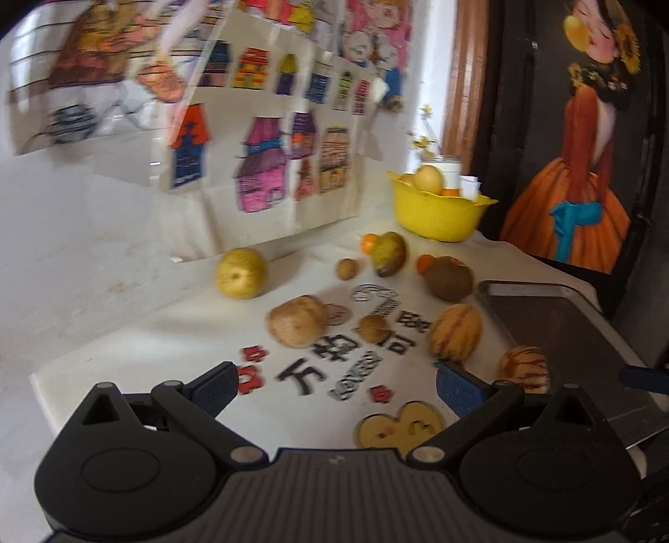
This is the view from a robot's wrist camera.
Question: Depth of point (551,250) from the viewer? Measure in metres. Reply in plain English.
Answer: The camera sees point (551,250) at a depth of 0.866 m.

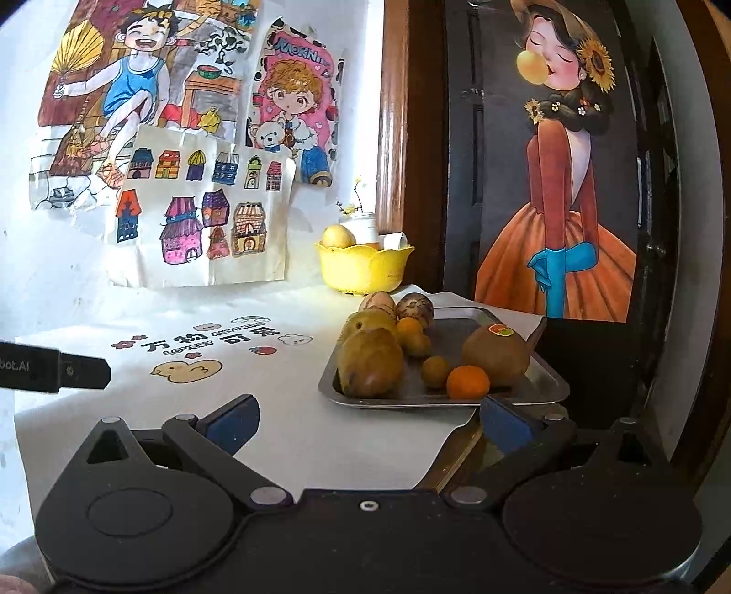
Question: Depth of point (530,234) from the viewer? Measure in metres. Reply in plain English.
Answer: The camera sees point (530,234) at a depth of 0.923 m.

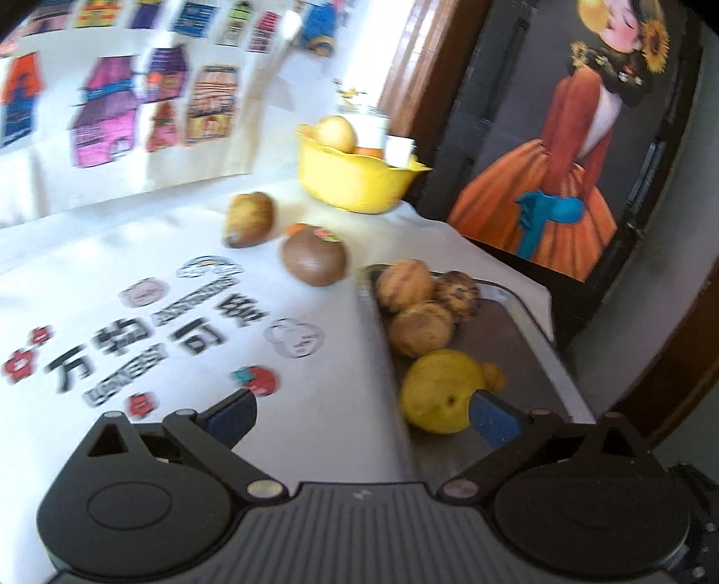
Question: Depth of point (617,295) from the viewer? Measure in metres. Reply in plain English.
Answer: The camera sees point (617,295) at a depth of 1.175 m.

